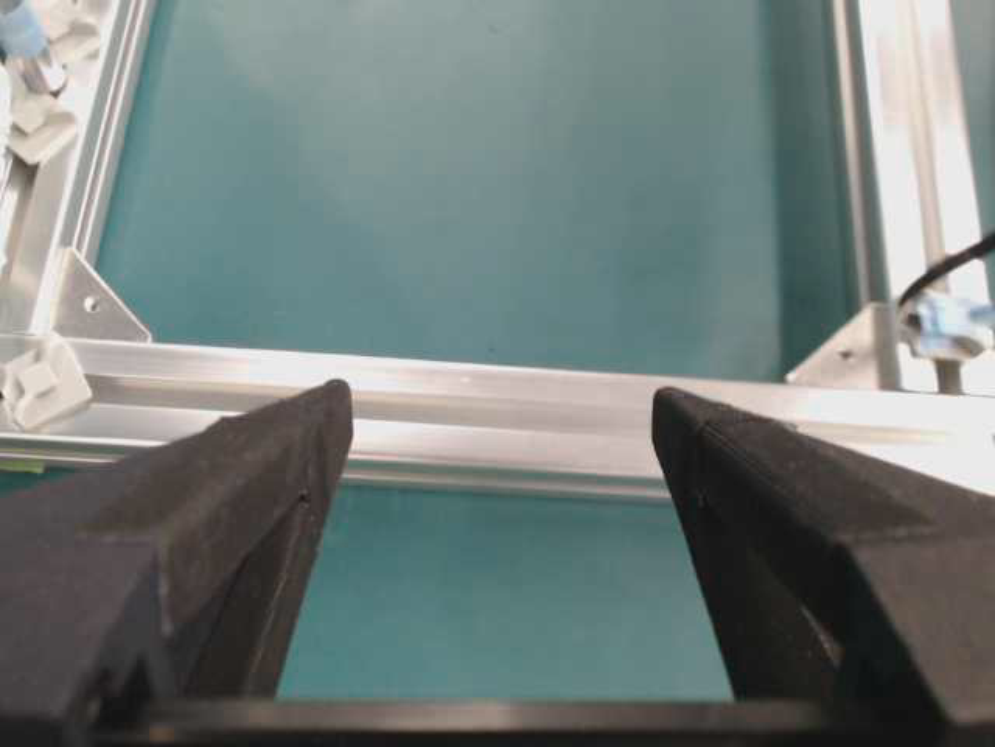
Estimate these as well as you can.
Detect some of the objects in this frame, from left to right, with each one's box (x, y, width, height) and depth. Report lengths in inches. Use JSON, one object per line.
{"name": "white plastic clip", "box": [0, 333, 92, 98], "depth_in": 10.5}
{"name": "silver aluminum frame", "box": [0, 0, 995, 500], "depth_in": 10.7}
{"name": "white plastic clip", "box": [6, 59, 72, 106], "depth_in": 11.5}
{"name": "metal corner bracket", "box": [51, 249, 101, 93], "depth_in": 11.2}

